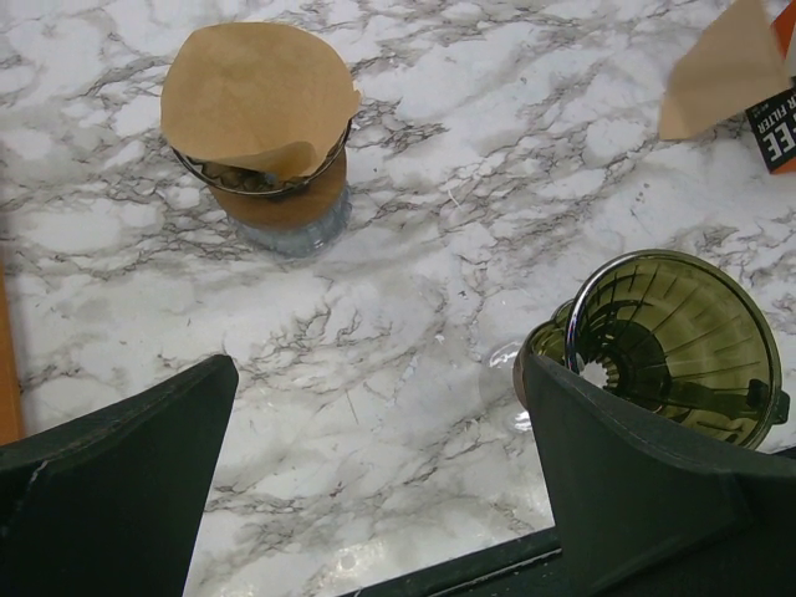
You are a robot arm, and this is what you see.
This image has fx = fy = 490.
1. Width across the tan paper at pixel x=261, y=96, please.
Around 10.7 cm, I'd say.
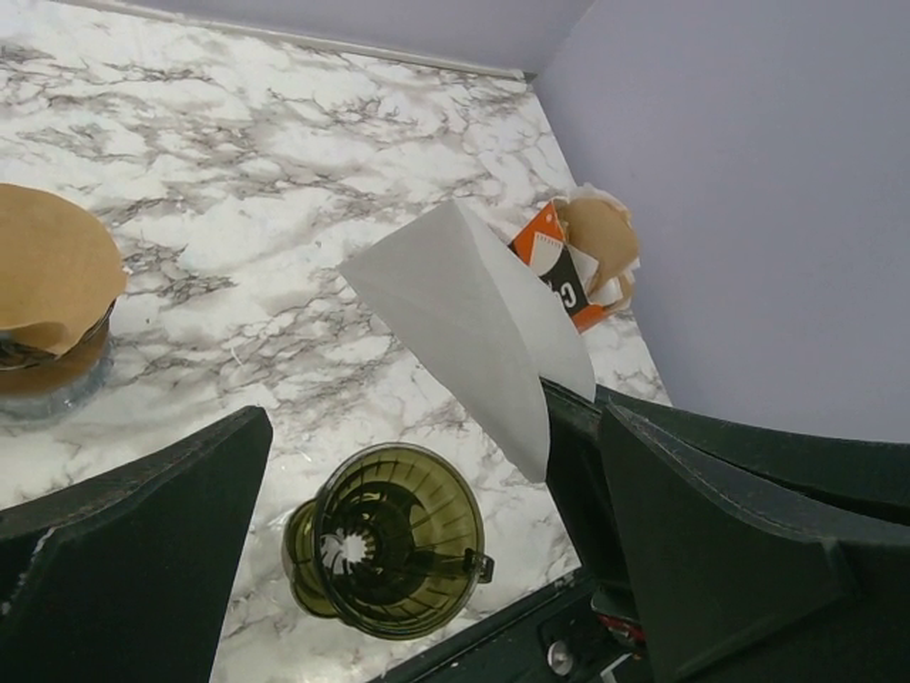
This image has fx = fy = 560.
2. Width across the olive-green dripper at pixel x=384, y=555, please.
Around 12.2 cm, I'd say.
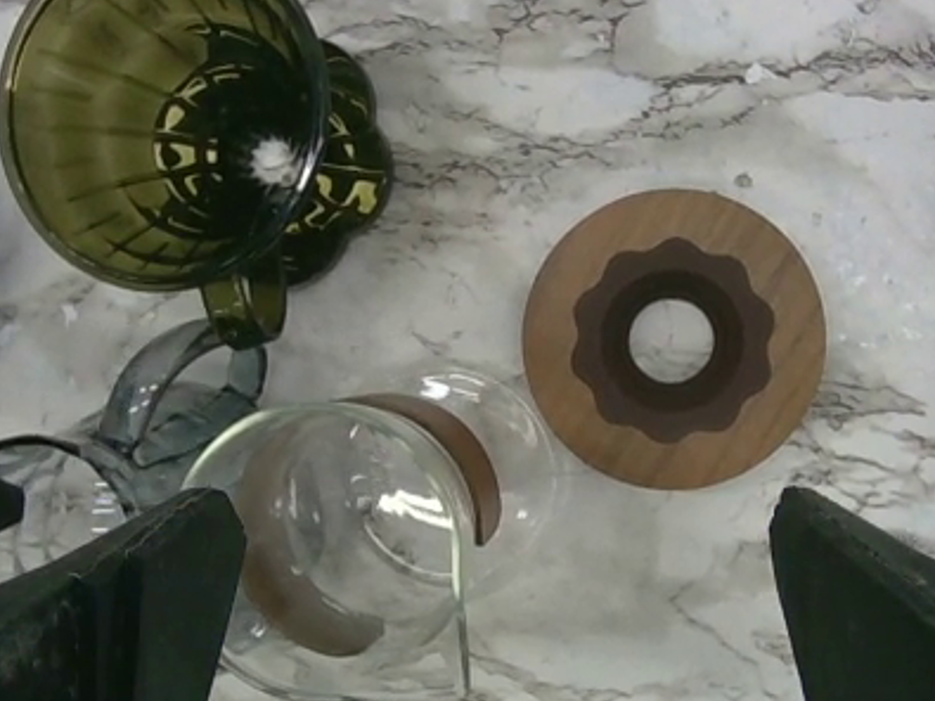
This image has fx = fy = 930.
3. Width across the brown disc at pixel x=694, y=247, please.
Around 9.9 cm, I'd say.
